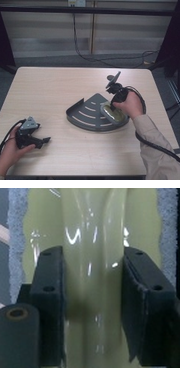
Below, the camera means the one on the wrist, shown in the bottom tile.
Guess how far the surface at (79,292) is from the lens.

approx. 0.09m

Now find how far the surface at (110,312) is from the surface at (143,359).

approx. 0.02m

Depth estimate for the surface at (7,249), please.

approx. 0.15m

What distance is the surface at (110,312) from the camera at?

approx. 0.10m

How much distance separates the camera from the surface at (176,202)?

approx. 0.13m

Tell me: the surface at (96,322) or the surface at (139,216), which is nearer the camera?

the surface at (96,322)

